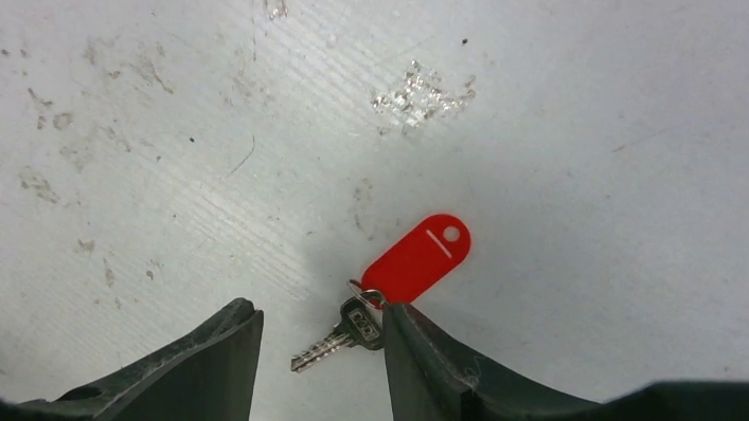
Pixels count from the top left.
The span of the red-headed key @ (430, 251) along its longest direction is 4 cm.
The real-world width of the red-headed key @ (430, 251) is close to 2 cm.
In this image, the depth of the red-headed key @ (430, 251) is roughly 18 cm.
